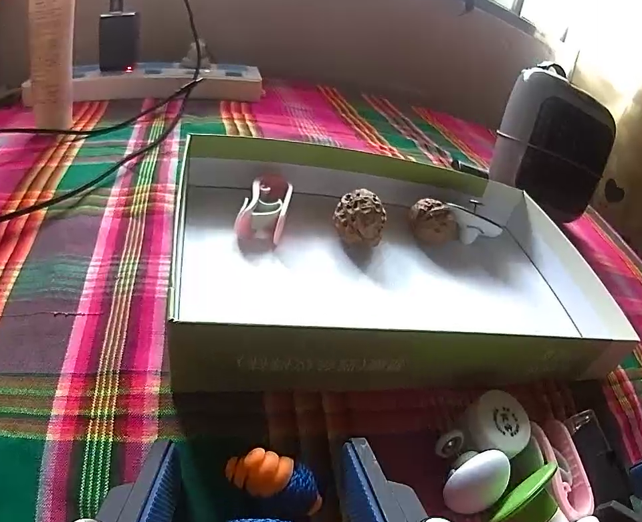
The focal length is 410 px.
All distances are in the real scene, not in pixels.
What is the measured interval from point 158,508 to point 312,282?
0.421 feet

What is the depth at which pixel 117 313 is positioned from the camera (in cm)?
15.2

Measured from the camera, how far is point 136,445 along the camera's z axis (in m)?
0.112

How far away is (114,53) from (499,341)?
431 mm

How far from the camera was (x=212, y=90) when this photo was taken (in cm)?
38.7

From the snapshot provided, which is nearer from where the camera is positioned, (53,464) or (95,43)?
(53,464)

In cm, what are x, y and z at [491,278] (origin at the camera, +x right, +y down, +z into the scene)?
(10.6, 0.7, 24.1)

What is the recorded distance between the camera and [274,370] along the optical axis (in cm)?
13.1

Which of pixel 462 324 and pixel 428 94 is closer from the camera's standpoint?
pixel 462 324

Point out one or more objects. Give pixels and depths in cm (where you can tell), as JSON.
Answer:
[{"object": "pink clip", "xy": [264, 211], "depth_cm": 21.0}, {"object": "woven plaid tablecloth", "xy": [73, 304], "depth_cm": 15.0}, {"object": "small orange-and-blue knotted rope toy", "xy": [274, 482]}]

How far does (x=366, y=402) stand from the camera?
0.146 meters

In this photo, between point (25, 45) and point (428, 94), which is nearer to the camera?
point (25, 45)

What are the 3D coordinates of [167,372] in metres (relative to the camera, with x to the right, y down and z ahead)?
(-0.055, 0.039, 0.136)

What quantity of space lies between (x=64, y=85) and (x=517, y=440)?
1.212 ft

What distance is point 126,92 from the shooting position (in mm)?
362

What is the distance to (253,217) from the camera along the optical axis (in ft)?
0.653

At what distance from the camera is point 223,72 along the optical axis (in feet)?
1.311

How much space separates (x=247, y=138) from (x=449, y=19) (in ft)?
1.727
